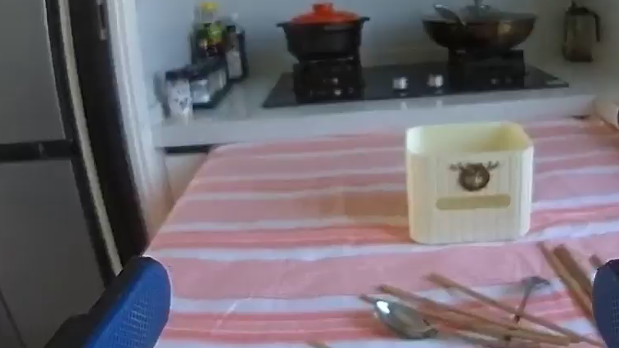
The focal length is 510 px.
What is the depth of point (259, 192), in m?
0.824
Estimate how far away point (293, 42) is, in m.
1.310
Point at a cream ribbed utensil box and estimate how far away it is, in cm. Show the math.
Position in the image: (466, 172)
Endpoints: (407, 185), (531, 181)
Size in pixels = sqrt((531 - 407)^2 + (185 - 181)^2) = 124 px
True size: about 15.8 cm
Distance from the camera = focal length * true size / size in pixels = 510 * 15.8 / 124 = 65.0 cm
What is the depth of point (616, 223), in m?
0.645
